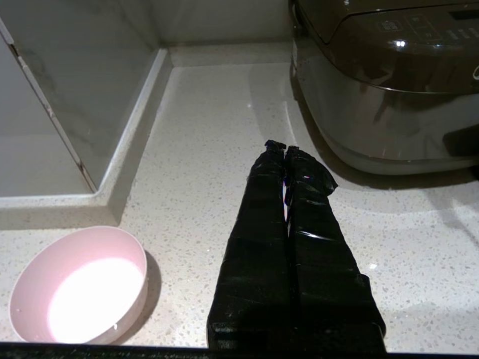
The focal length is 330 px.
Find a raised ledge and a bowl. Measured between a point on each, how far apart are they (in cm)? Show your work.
Raised ledge: at (130, 149), depth ≈ 42.1 cm
Bowl: at (80, 286), depth ≈ 32.3 cm
Gap across the image ≈ 14.6 cm
Depth gap = 42.1 − 32.3 = 9.8 cm
Distance = √(gap across the image² + depth gap²) = √(14.6² + 9.8²) = 17.6 cm
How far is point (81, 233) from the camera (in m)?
0.325
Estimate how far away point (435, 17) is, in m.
0.310
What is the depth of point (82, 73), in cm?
32.1
